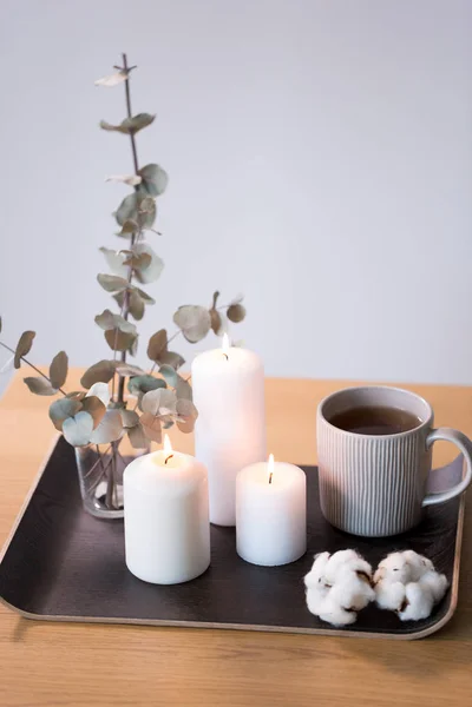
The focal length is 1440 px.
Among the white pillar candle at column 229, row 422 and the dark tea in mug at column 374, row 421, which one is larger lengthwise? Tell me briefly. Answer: That's the white pillar candle.
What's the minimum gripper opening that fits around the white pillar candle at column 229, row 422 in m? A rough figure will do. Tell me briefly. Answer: 0.06 m
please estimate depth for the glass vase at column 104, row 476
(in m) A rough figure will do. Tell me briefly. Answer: Around 1.24 m.
